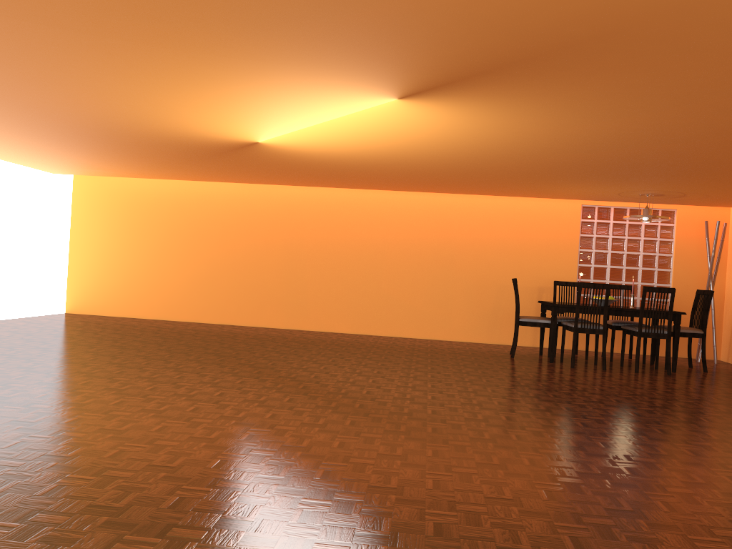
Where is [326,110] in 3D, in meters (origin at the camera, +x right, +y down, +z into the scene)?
(-0.23, -0.97, 3.73)

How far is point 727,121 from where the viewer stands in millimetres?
3441

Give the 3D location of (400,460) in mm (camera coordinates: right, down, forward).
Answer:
(146, 782, 2661)

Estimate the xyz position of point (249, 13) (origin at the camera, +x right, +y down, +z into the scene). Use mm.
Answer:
(-432, -969, 2356)

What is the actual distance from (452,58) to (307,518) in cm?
191

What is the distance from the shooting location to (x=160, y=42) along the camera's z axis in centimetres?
273

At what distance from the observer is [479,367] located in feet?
18.3

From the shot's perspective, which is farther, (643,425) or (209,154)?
(209,154)

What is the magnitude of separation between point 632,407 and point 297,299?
4521mm

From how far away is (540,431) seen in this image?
3.33 meters

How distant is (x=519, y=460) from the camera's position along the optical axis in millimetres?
2781

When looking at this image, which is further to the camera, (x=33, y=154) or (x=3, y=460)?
(x=33, y=154)

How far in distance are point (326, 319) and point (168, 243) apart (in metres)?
2.22

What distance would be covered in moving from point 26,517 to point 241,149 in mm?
3777

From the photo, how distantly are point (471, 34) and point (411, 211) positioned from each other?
5.25m

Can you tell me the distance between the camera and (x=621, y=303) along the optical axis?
743 cm

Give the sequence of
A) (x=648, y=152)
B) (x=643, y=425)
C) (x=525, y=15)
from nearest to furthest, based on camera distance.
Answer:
1. (x=525, y=15)
2. (x=643, y=425)
3. (x=648, y=152)

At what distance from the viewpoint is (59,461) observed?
2384 mm

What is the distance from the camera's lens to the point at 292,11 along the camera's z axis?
2313mm

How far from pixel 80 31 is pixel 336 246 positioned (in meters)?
5.20

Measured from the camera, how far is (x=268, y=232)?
784 centimetres

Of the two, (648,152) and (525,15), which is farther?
(648,152)

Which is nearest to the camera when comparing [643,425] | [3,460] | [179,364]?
[3,460]
